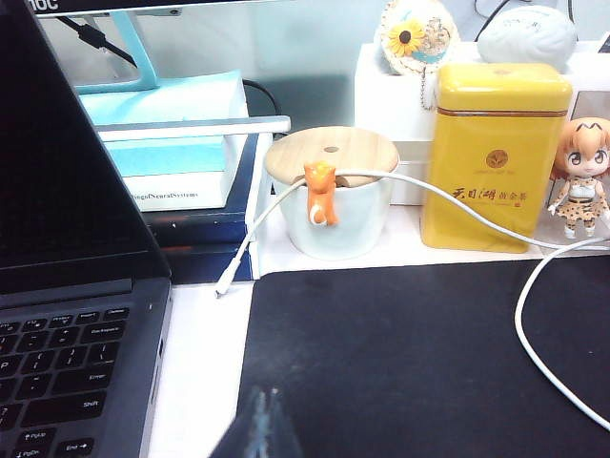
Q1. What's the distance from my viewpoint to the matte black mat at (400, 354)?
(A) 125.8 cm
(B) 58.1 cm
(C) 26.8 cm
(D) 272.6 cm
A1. C

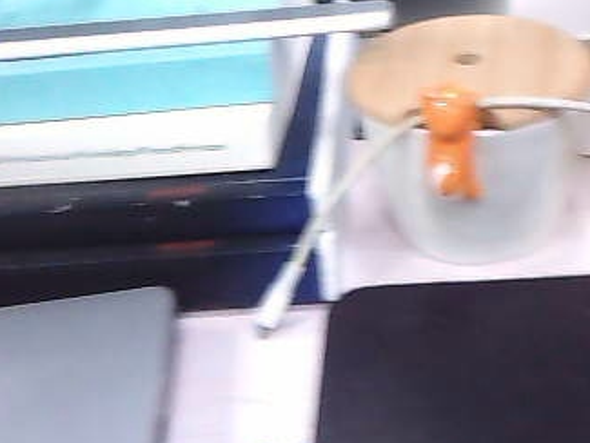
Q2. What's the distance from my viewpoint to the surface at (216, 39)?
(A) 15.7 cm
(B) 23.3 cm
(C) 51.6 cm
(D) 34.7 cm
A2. D

